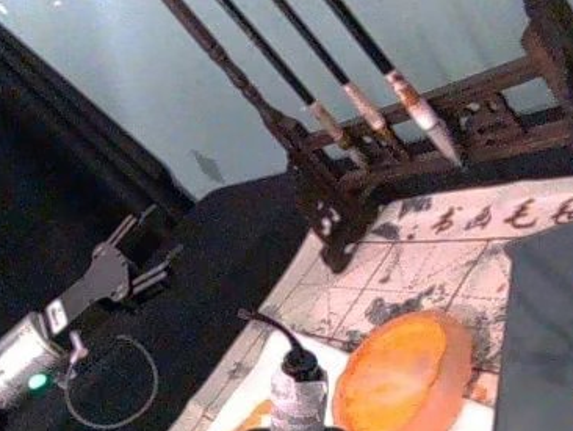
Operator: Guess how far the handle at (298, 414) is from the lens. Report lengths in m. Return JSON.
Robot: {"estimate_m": 0.138}
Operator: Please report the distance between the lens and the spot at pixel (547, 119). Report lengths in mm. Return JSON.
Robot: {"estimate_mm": 475}
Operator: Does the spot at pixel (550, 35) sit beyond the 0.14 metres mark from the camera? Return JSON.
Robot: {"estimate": true}
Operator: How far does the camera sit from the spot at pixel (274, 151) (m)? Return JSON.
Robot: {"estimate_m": 0.821}
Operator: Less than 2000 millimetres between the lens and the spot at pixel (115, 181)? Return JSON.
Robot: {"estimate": true}
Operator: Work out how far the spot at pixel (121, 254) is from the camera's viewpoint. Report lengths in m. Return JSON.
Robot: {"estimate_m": 0.565}
